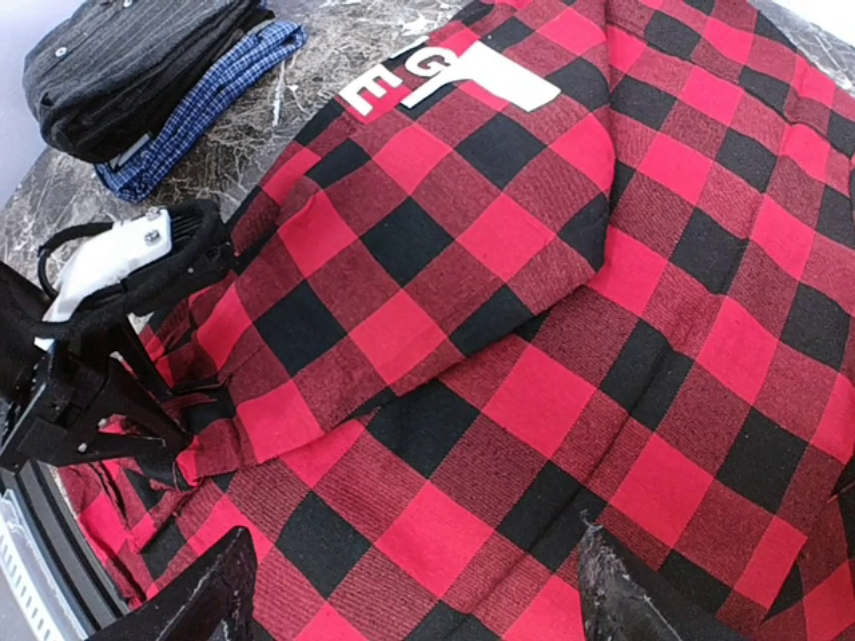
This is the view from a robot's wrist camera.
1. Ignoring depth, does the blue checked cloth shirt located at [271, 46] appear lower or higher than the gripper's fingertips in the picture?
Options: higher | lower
higher
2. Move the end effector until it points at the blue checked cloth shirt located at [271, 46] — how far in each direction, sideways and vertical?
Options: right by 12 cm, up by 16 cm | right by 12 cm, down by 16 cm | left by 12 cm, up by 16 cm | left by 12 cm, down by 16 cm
left by 12 cm, up by 16 cm
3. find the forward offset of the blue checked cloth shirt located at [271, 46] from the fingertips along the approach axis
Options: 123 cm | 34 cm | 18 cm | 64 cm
34 cm
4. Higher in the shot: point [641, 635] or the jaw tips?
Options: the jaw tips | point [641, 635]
the jaw tips
